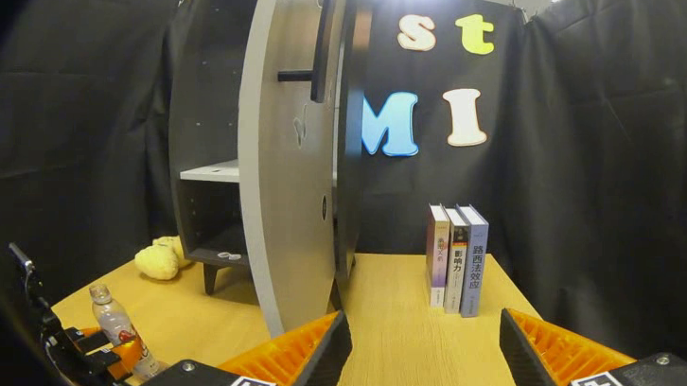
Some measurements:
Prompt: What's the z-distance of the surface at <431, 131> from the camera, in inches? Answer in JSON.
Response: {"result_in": 16.8}

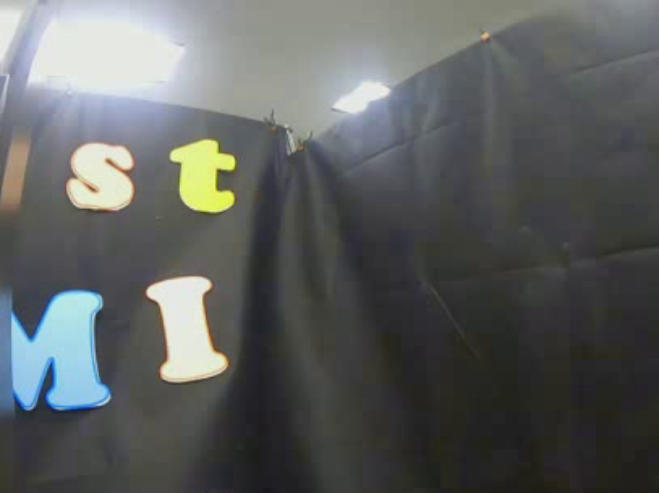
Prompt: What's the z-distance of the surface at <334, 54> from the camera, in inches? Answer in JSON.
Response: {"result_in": 40.1}

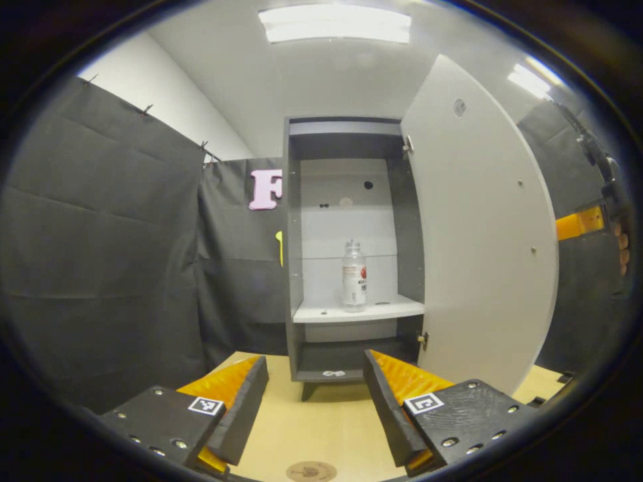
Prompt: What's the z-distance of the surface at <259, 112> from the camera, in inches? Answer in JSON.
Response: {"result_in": 87.5}

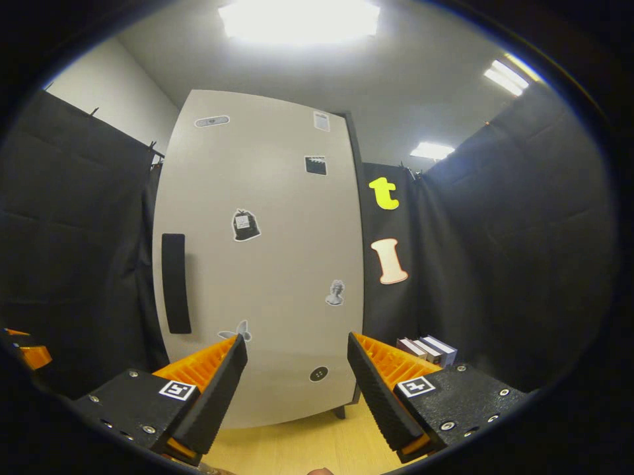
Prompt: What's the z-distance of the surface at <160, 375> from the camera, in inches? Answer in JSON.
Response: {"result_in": 2.2}

